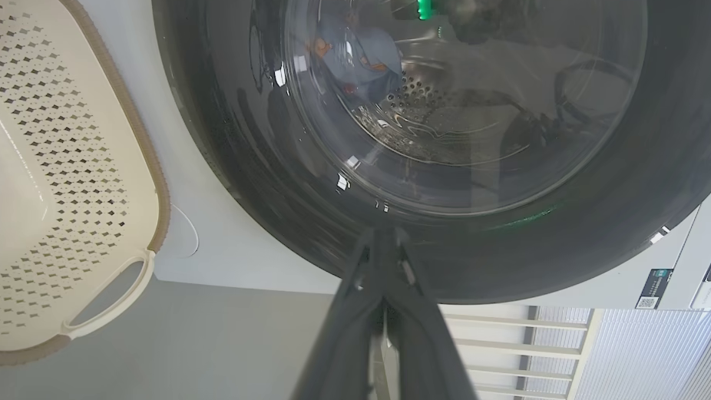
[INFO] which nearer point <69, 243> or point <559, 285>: point <559, 285>
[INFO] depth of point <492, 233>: 0.341 m
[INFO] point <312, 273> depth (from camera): 0.485 m
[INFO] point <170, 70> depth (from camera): 0.318 m
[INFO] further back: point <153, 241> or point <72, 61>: point <153, 241>
